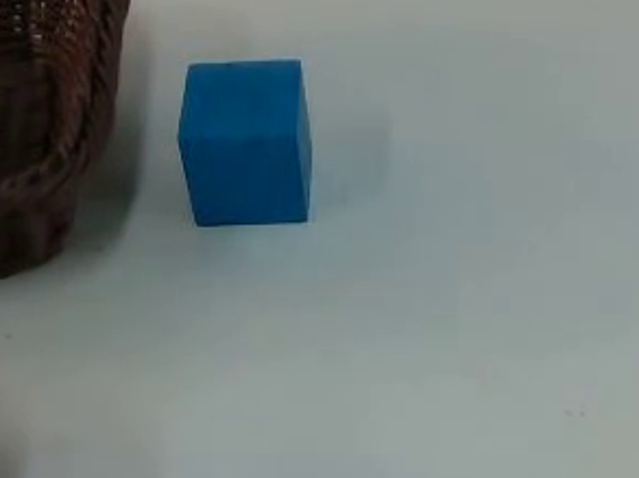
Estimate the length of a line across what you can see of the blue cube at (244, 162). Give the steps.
Real size ≈ 6.8 cm
Opposite edges: (241, 61), (247, 224)
Size in the image = √((247 - 241)² + (224 - 61)²) = 163 px
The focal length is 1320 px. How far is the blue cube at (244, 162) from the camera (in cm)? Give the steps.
Distance from the camera = focal length × real size / size in the image = 1320 × 6.8 / 163 = 55.1 cm
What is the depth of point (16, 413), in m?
0.51
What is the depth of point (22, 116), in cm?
60.6
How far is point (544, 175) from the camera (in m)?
0.58
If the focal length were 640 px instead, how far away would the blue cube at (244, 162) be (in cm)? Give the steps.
Distance from the camera = focal length × real size / size in the image = 640 × 6.8 / 163 = 26.7 cm
